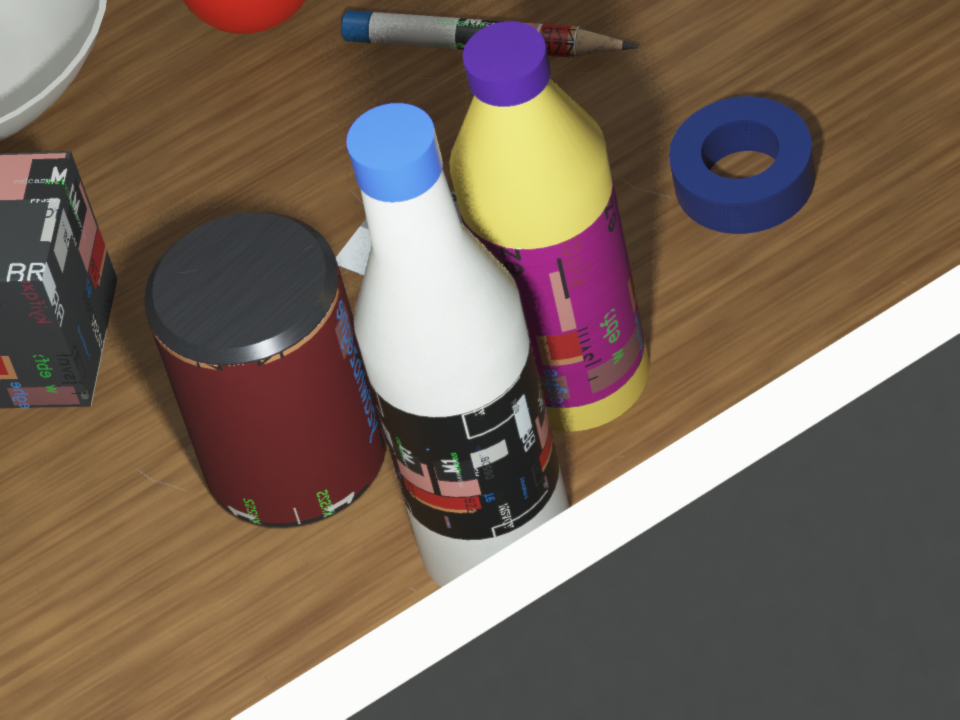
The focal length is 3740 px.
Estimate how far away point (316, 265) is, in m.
1.39
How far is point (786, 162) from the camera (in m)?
1.51
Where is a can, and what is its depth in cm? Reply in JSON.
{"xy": [266, 367], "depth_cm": 137.7}
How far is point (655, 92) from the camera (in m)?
1.57
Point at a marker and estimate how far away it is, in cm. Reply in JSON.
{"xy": [463, 30], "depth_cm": 159.3}
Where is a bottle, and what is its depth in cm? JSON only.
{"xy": [447, 357], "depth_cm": 130.9}
